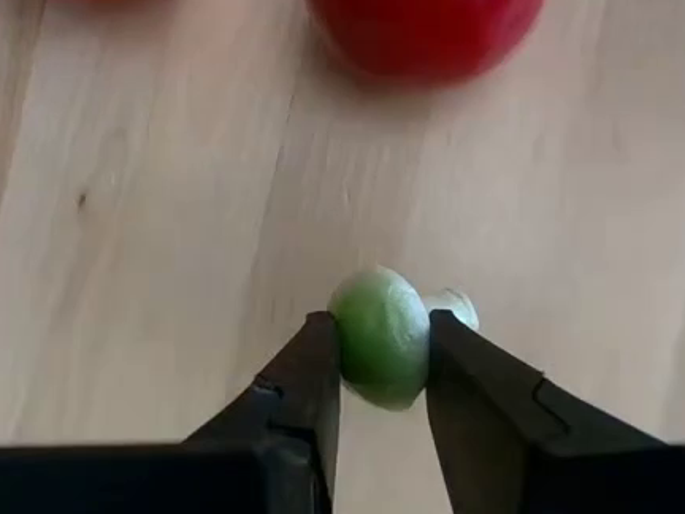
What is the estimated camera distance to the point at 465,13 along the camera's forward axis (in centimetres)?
13.0

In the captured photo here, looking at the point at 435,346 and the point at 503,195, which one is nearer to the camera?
the point at 435,346

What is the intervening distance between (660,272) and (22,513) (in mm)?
194

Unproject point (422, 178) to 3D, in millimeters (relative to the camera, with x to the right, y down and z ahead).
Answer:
(28, -27, 181)

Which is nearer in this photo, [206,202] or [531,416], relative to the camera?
[531,416]

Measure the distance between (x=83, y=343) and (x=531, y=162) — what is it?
0.571 ft

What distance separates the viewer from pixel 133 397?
18.6 centimetres

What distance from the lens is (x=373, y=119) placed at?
18.1 centimetres

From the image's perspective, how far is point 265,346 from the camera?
18.3 cm

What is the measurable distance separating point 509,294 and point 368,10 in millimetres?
103

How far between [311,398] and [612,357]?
146 millimetres

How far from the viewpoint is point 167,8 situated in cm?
18.5

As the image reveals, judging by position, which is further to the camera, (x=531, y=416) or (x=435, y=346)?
(x=435, y=346)

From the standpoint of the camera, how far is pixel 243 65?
18.4cm

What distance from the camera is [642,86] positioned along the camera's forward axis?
17.7 cm

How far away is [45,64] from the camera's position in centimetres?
18.7

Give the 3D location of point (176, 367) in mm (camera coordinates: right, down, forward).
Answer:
(-60, 40, 185)

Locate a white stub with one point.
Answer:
(457, 305)
